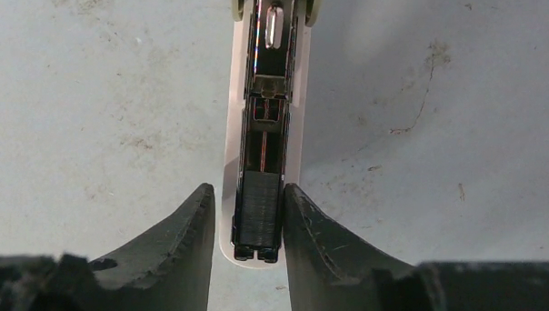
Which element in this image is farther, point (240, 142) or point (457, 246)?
point (457, 246)

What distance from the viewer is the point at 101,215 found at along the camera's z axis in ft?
0.521

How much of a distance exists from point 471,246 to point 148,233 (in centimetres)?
13.4

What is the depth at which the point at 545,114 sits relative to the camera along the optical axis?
0.542 ft

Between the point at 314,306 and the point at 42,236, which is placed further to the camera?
the point at 42,236

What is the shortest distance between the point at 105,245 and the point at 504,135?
17.0 centimetres

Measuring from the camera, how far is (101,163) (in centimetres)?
15.8

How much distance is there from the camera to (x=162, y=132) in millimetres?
158

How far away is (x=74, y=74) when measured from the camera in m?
0.155

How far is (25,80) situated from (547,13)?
0.707 ft

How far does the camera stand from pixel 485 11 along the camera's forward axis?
0.162 meters

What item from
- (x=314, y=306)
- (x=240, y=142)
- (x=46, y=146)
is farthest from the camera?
(x=46, y=146)

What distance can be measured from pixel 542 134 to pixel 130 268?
16.8 centimetres

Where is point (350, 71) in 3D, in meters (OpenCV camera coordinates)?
(0.030, -0.034, 0.161)

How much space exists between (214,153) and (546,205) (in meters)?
0.138

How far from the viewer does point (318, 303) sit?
0.071 m

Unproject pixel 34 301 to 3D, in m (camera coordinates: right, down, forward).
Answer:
(-0.021, 0.013, 0.032)

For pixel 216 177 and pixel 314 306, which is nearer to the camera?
pixel 314 306

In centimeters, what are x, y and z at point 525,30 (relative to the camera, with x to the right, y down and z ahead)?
(10.2, -5.1, 16.3)

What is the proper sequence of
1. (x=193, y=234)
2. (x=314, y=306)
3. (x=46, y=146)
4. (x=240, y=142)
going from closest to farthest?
(x=314, y=306) → (x=193, y=234) → (x=240, y=142) → (x=46, y=146)

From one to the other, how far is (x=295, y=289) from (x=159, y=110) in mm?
92

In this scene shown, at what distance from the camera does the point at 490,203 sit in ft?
0.545

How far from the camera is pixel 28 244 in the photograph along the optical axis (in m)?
0.158
